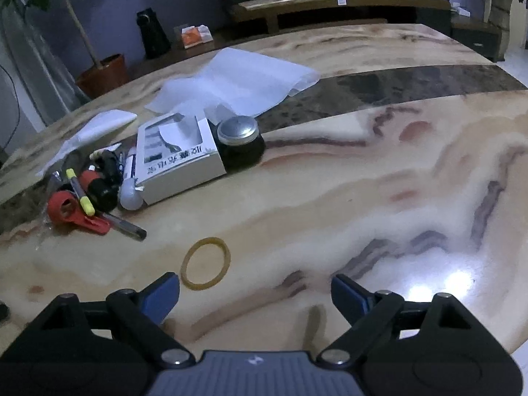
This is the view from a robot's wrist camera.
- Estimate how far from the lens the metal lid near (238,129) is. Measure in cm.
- 24.7 centimeters
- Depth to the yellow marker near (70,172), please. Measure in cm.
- 31.6 centimeters
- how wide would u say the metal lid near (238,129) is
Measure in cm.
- 3.8 centimeters
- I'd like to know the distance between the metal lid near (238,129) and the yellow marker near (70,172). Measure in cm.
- 25.4 centimeters
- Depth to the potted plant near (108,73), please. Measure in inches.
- 35.6 inches
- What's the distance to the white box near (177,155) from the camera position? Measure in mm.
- 248 millimeters
